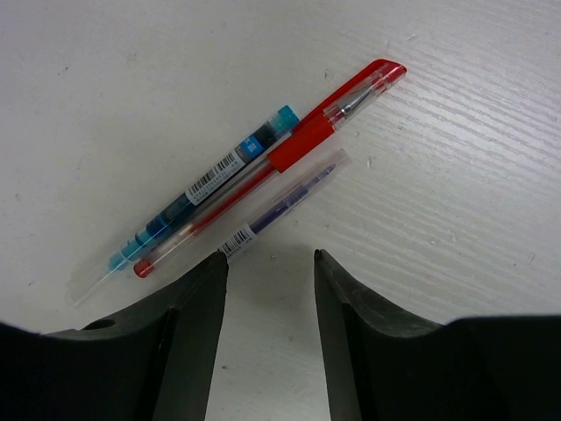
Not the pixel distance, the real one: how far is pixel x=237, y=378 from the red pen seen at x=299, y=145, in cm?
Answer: Roughly 11.8 cm in a straight line.
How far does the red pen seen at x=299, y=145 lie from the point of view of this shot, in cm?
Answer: Looks like 14.6 cm.
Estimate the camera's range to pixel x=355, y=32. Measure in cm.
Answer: Depth: 14.3 cm.
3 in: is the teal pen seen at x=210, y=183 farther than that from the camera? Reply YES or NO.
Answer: YES
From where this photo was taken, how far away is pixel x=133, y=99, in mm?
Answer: Its depth is about 158 mm.
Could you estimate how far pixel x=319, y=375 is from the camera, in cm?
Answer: Maybe 16.7 cm.
